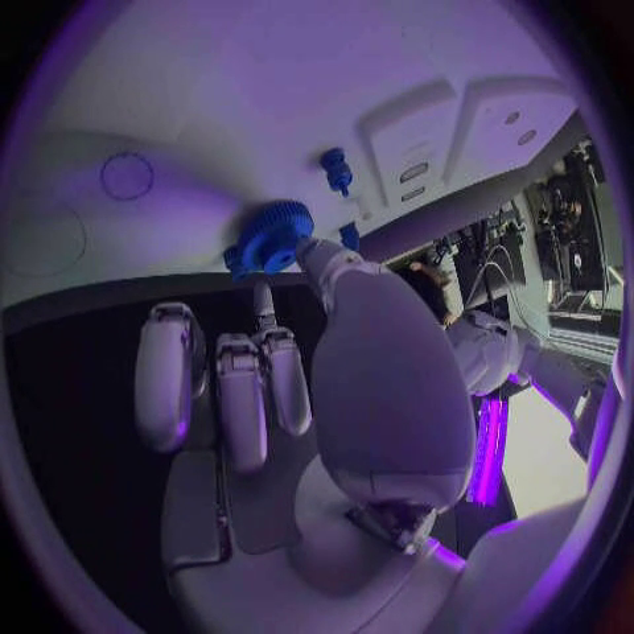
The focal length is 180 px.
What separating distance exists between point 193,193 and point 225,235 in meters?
0.05

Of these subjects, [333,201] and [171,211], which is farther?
[333,201]

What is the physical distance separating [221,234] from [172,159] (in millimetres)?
68

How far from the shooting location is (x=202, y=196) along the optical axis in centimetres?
7.7

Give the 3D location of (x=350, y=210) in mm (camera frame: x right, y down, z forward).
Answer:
(37, -81, 158)

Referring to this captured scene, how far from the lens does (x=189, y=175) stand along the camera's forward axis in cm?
6.1

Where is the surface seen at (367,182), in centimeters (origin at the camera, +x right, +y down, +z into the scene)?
(4.4, -8.4, 12.1)

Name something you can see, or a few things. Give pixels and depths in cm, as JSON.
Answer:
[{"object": "small blue peg", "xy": [337, 171], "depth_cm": 8.6}]

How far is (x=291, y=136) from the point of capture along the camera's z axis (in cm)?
6.7

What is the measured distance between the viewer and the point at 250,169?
0.08 meters

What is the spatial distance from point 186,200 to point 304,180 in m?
0.07

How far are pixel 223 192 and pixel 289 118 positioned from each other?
0.05m

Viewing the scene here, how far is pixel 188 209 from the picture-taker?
0.258 feet

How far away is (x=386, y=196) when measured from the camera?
0.456 feet

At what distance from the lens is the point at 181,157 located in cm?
5.1

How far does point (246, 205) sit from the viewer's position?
101 millimetres

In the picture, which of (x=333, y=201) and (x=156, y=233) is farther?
(x=333, y=201)

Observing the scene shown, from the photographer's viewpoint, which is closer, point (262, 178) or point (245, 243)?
point (262, 178)
